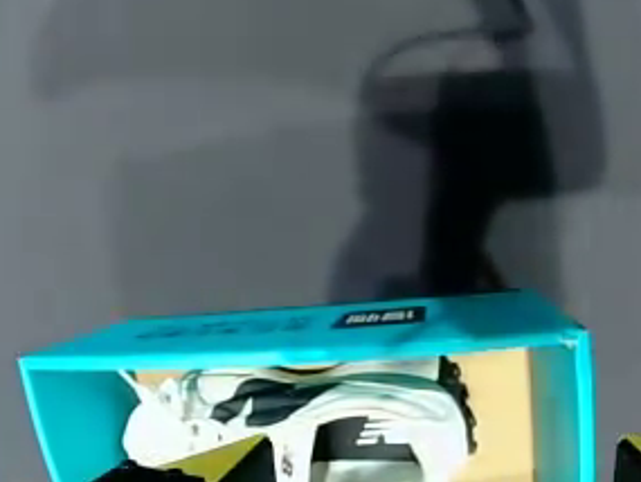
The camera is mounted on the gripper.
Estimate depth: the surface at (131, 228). 423 mm
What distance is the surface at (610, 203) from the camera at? 319 mm
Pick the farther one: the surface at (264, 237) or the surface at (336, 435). The surface at (264, 237)
